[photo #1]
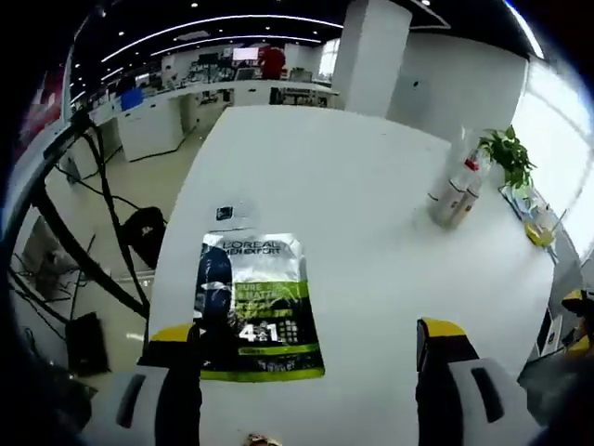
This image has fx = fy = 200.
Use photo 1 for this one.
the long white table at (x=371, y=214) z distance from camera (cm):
29.1
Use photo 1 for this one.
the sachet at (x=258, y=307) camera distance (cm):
17.3
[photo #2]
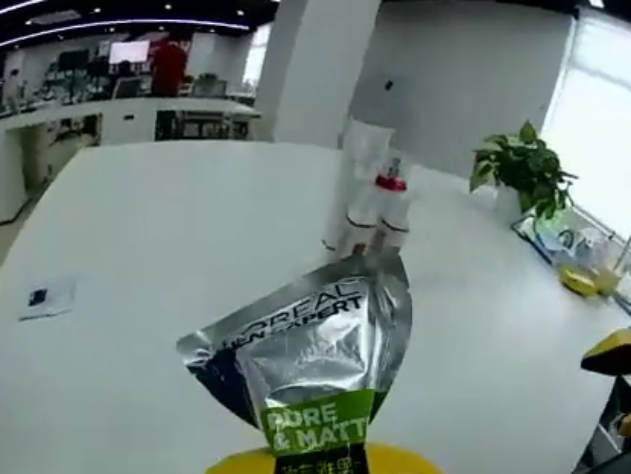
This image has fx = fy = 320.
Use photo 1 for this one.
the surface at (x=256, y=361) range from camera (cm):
13.8
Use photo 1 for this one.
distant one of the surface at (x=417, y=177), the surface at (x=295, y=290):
surface at (x=417, y=177)
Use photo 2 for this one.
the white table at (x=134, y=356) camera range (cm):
22.2
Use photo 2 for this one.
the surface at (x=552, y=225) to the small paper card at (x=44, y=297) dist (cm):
144.7
